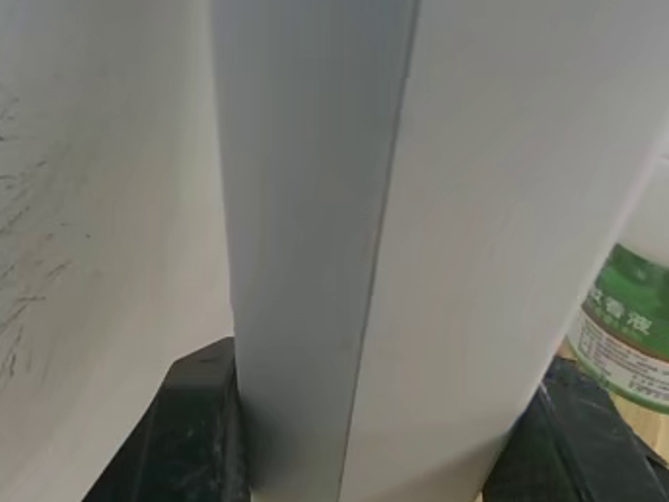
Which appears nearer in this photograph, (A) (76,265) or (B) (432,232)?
(B) (432,232)

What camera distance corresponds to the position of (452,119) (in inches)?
2.03

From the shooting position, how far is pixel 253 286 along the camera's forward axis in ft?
0.208

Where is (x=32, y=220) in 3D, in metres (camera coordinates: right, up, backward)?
(-0.040, 0.004, -0.099)

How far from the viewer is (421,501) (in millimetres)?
81

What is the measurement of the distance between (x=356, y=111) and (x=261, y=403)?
3.3cm

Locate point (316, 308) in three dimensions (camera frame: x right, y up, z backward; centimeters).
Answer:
(-0.2, -0.5, -6.1)

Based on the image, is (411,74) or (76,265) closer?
(411,74)

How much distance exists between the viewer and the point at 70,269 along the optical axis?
0.365 ft

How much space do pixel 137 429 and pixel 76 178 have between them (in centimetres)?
4.4

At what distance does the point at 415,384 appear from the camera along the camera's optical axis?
0.066m

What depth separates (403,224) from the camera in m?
0.056

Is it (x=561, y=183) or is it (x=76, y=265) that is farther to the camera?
(x=76, y=265)

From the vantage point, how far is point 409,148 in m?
0.052

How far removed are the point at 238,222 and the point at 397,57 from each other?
0.76 inches

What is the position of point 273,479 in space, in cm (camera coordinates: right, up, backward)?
(-0.7, -2.4, -8.0)

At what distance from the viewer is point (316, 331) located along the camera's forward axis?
63 millimetres

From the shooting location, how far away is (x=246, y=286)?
0.064 metres

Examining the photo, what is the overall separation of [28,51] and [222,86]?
39mm
